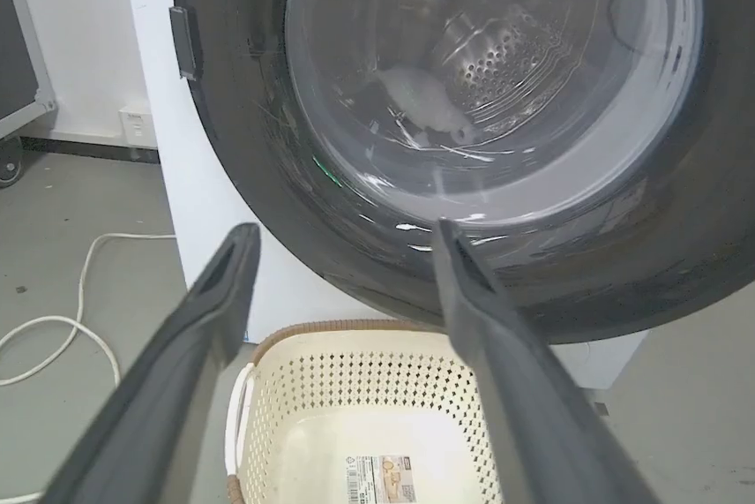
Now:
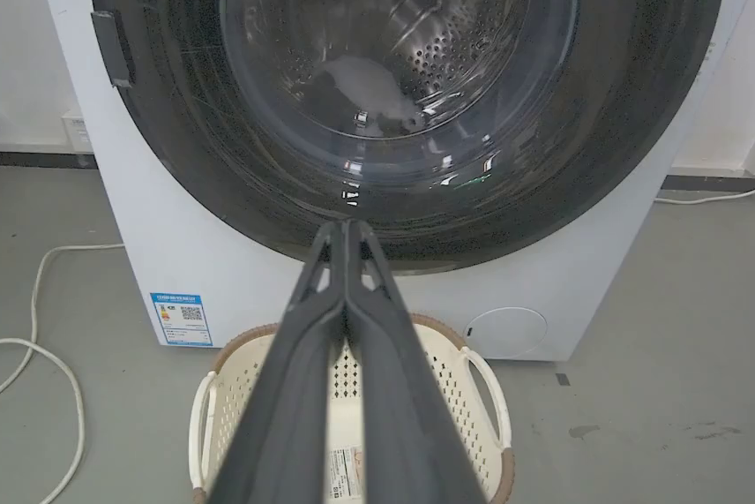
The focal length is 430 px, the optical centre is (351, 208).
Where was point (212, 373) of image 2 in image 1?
[250, 365]
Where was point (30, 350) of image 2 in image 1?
[75, 329]
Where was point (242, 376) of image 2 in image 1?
[277, 372]
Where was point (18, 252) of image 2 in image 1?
[69, 236]
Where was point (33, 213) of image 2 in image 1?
[86, 199]
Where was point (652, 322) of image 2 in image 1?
[699, 358]
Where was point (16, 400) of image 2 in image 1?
[58, 375]
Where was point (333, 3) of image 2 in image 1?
[398, 11]
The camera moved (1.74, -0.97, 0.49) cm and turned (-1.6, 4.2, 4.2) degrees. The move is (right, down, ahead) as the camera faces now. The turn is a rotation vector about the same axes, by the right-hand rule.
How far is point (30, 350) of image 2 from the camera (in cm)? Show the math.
Match in image 1: (75, 329)
Lens distortion: too large to triangulate
Depth: about 65.2 cm
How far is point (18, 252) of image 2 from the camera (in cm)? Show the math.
Match in image 1: (69, 236)
Lens distortion: too large to triangulate
Depth: about 84.1 cm
